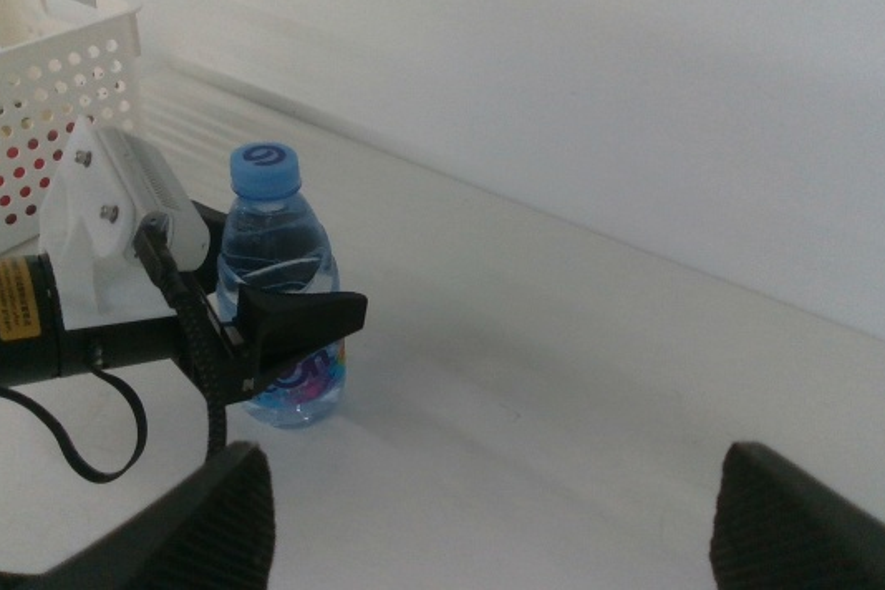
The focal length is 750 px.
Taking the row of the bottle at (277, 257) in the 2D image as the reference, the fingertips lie below it.
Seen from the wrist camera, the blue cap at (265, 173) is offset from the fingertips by 9.6 cm left.
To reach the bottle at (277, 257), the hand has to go left.
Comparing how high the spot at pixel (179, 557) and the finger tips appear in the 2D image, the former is lower.
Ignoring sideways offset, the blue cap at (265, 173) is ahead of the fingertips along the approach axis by 24.1 cm.
